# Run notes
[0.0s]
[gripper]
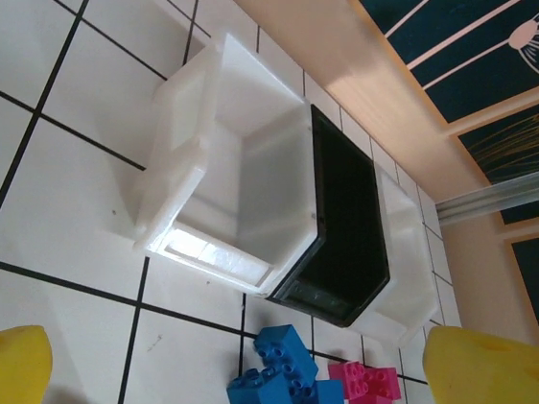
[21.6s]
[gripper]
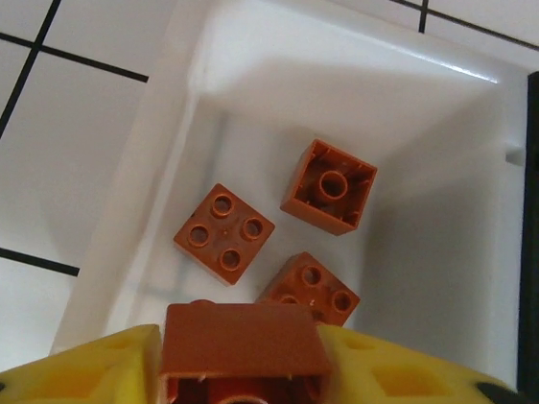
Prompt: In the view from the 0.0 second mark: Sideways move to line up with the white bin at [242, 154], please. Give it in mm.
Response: Right: 9 millimeters.

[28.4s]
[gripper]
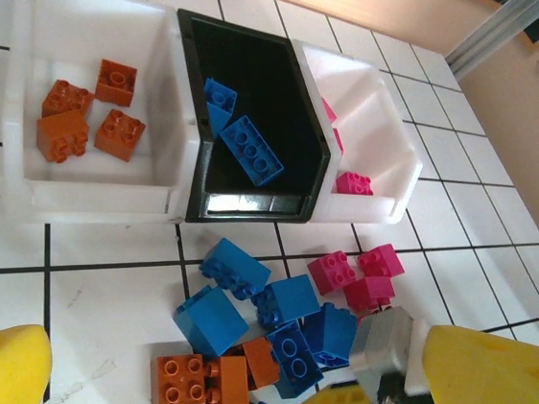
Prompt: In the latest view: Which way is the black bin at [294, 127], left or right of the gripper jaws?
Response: Right.

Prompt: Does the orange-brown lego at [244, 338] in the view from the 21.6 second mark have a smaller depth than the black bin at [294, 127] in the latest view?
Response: Yep.

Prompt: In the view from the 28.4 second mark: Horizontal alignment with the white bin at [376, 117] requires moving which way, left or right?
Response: Right.

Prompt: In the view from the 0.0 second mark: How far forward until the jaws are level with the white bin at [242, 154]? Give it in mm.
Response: 295 millimeters.

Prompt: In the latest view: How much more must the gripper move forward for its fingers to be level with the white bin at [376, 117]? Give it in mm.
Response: 354 millimeters.

